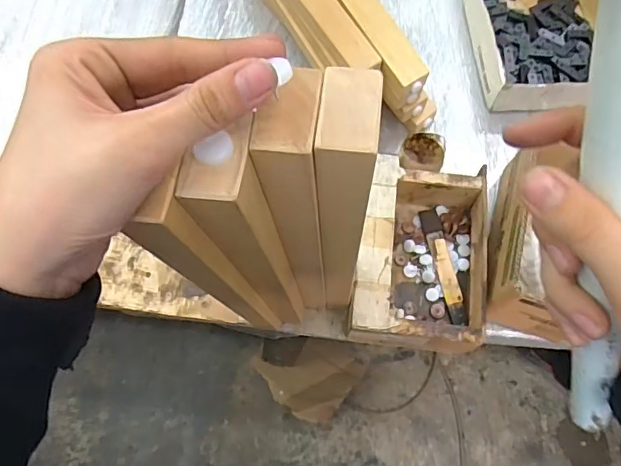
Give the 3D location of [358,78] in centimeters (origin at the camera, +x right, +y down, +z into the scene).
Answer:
(2.1, -6.9, 22.0)

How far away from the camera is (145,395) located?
55.29 inches

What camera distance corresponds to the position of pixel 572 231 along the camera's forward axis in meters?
0.179

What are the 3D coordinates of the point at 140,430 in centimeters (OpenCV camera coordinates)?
(-46.4, 54.1, 134.4)

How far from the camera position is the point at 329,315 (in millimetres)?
639

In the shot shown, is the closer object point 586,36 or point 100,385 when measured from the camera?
point 586,36

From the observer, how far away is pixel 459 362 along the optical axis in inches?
54.31

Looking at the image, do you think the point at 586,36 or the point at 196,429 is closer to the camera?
the point at 586,36

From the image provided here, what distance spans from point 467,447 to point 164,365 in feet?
2.877

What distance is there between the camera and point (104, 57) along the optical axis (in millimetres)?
185

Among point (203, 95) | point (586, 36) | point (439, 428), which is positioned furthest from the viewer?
point (439, 428)

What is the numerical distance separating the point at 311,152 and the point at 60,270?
0.107 meters

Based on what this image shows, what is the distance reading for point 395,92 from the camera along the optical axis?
695 mm

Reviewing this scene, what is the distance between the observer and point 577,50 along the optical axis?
833 millimetres

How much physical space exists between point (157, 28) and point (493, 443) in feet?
4.223

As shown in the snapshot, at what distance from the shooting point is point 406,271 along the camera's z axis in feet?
2.161

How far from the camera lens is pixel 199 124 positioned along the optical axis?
0.605ft

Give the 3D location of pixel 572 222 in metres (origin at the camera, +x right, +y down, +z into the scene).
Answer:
(0.095, -0.004, 0.178)

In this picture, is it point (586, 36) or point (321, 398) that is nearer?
point (586, 36)

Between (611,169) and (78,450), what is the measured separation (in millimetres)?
1525

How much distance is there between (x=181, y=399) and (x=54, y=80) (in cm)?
134.6

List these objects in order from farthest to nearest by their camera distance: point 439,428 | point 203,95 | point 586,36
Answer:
point 439,428, point 586,36, point 203,95

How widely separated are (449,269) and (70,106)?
21.86 inches
